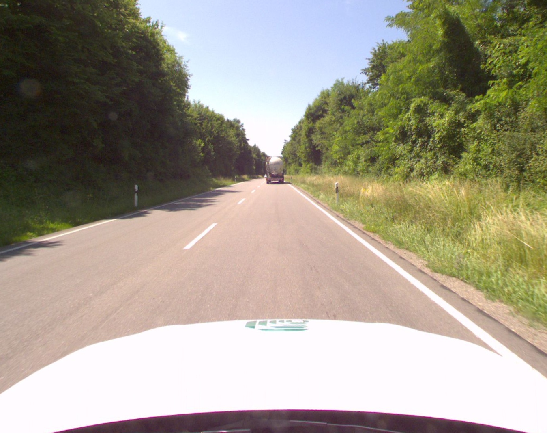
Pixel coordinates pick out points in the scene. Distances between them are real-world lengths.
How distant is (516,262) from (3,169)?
62.6 feet

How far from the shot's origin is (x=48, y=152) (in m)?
20.3

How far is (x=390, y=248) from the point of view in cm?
790

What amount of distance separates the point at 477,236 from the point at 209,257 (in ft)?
15.9

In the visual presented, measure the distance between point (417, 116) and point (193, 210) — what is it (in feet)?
38.5

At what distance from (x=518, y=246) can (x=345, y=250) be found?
286 cm

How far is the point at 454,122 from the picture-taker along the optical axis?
16693 millimetres

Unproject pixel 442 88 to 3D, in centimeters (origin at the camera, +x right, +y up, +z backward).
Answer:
(777, 579, -1749)

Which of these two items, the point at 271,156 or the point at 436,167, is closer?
the point at 436,167

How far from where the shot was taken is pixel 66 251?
8.18 m

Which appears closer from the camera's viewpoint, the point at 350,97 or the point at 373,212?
the point at 373,212

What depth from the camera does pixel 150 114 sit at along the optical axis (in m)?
29.8

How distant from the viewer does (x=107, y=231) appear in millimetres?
10932

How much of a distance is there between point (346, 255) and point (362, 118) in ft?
73.7

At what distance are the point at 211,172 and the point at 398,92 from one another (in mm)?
48658

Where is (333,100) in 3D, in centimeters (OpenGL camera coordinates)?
(727, 1387, -4648)

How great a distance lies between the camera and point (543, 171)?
10.6 metres

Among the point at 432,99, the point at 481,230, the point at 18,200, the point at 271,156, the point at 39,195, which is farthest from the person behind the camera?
the point at 271,156

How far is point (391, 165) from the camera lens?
23473 mm

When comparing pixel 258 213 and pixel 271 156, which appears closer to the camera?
pixel 258 213

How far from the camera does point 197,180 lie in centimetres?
5174

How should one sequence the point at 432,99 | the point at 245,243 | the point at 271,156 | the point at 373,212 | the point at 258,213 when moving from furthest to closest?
the point at 271,156 → the point at 432,99 → the point at 258,213 → the point at 373,212 → the point at 245,243

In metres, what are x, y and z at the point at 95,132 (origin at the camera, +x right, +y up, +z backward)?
(-12.02, 5.63, -26.05)
